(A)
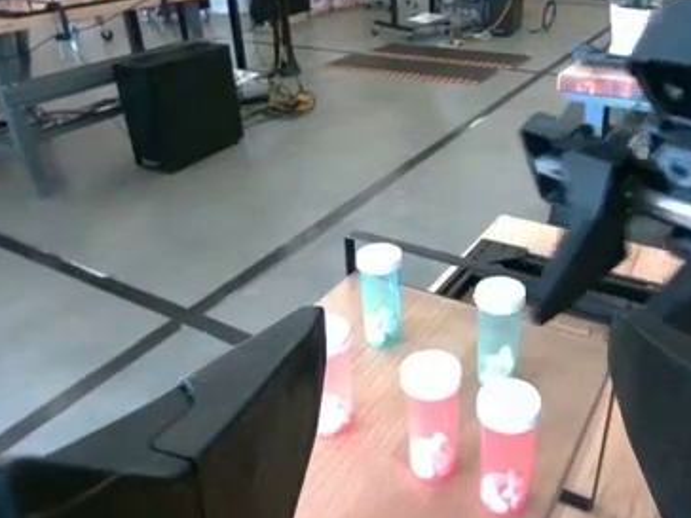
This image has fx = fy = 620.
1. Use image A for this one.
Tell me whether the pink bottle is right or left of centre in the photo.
right
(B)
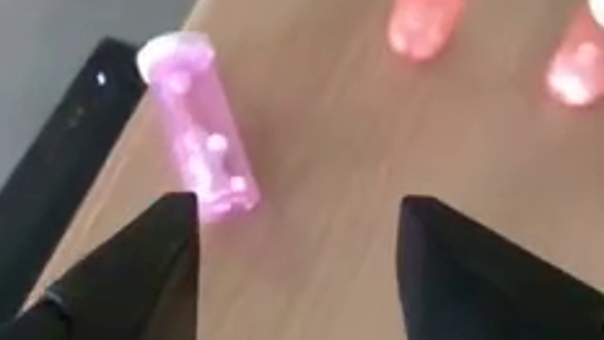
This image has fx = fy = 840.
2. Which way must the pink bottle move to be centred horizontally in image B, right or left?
right
